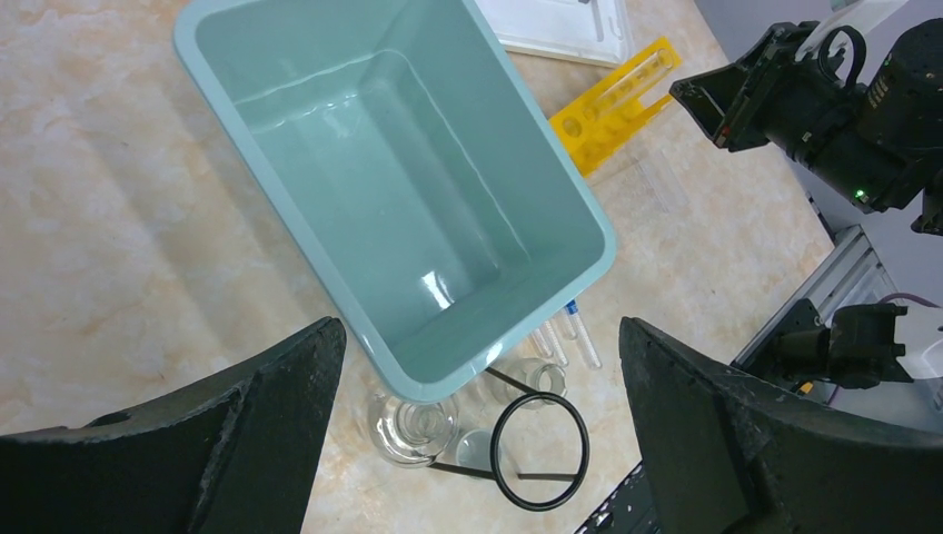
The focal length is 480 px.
Relative to where the hand is now, is the teal bin at (x=368, y=95) left or right?
A: left
B: right
Answer: A: left
What is the forward (approach-axis) distance from the jaw tips to the teal bin at (x=368, y=95)?
A: 67.1 cm
B: 35.7 cm
C: 18.9 cm
D: 10.1 cm
Answer: B: 35.7 cm
